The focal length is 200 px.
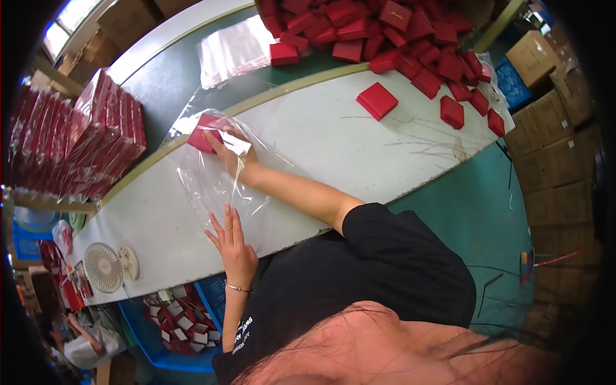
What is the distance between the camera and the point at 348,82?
52.3 centimetres

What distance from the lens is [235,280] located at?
36.4 cm

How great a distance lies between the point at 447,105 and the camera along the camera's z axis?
48.6 cm

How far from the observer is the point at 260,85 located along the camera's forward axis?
542 mm

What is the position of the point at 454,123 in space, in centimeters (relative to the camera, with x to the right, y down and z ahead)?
(49.5, -24.1, 49.0)

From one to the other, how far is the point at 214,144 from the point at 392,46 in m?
0.61

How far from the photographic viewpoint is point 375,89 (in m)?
0.49

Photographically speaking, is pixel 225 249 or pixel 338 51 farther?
pixel 338 51

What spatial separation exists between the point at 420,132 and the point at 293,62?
1.488 ft

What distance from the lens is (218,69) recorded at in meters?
0.53

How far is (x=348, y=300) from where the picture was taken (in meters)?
0.20

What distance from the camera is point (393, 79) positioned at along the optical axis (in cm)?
52.7

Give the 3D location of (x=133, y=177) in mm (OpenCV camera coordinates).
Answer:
(-633, -69, 517)

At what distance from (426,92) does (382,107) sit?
23.1 centimetres

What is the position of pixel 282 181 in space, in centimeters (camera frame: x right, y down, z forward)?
(-5.1, -3.1, 41.5)

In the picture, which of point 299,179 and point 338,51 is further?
point 338,51

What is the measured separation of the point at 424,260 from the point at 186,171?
54.3 cm

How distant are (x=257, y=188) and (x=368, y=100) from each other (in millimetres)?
377

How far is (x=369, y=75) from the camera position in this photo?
1.727 feet

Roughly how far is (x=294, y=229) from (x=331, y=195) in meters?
0.14
